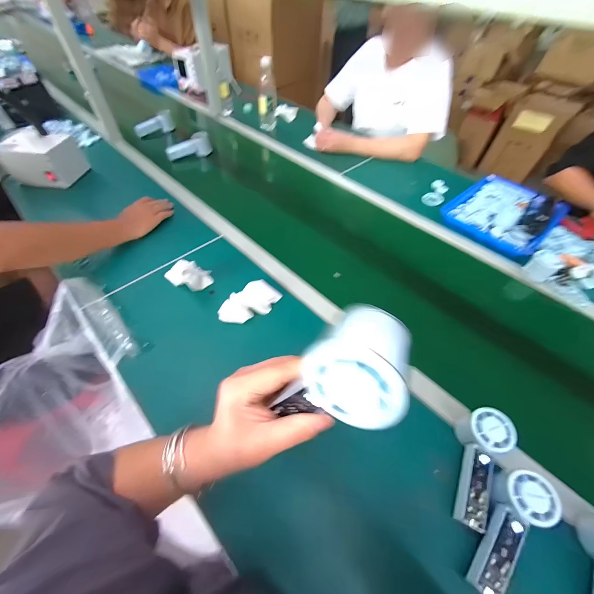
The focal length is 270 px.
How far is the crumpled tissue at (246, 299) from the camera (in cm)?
55.6
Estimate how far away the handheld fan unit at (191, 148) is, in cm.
95.1
